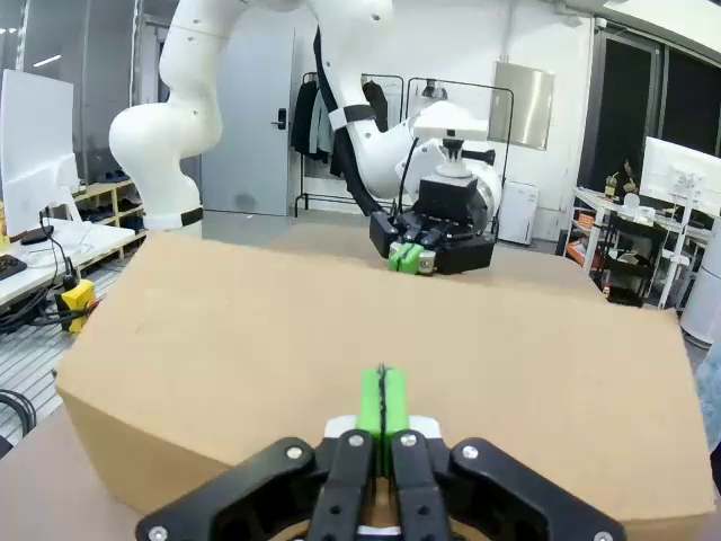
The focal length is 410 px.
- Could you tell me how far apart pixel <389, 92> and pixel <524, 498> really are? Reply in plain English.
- The segment joining pixel <389, 92> and pixel <524, 498> has a length of 4.00 metres.
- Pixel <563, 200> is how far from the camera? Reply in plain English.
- The distance between the camera and pixel <563, 200> comes out to 3.86 metres.
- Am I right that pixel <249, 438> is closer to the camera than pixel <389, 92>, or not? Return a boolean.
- true
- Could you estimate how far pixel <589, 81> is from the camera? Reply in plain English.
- Pixel <589, 81> appears at a camera distance of 3.36 metres.
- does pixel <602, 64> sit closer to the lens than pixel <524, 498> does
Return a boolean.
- false
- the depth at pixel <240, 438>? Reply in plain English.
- Measured from the camera, pixel <240, 438> is 0.16 metres away.
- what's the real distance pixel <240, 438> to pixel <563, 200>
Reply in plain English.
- Taking depth into account, pixel <240, 438> and pixel <563, 200> are 4.41 metres apart.
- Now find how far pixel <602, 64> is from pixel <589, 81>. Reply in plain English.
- A straight line from pixel <589, 81> to pixel <602, 64> would be 0.29 metres long.
